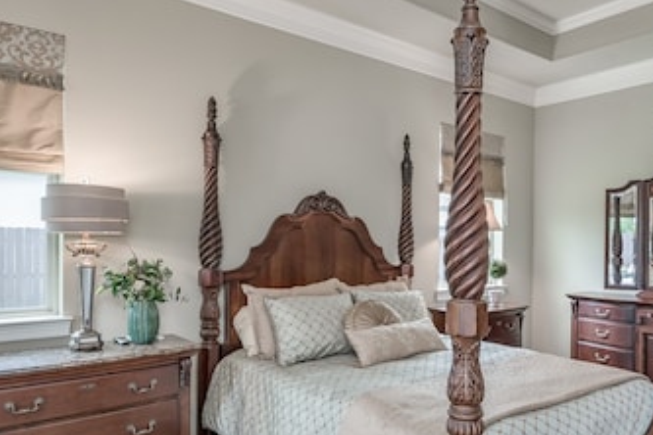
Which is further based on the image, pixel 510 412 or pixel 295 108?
pixel 295 108

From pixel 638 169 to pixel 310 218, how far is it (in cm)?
295

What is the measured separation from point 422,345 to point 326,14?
2.41 metres

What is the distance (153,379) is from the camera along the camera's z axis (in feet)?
9.27

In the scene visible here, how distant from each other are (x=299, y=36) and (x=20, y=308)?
7.89 ft

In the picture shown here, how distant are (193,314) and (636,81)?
414 centimetres

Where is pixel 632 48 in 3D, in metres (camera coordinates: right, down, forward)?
(2.46, -1.36, 4.24)

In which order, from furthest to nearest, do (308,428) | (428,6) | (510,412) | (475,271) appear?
(428,6)
(308,428)
(510,412)
(475,271)

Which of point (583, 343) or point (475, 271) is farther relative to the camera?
point (583, 343)

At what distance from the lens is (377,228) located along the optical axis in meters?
4.35

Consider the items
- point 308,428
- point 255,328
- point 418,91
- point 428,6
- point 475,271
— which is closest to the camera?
point 475,271

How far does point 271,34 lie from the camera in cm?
388

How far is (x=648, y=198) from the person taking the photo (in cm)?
445

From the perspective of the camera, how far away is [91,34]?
3.27m

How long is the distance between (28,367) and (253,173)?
1.76 m

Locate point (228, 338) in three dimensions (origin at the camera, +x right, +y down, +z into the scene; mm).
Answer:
(-592, 767, 3537)

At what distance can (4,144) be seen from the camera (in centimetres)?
301

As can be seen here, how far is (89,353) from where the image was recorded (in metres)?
2.79

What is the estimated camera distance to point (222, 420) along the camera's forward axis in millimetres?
3189

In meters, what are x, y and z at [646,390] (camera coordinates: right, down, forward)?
(1.55, 0.84, 2.44)

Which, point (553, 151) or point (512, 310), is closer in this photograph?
point (512, 310)

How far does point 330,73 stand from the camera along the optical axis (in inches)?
163

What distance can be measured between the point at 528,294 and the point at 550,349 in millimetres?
588
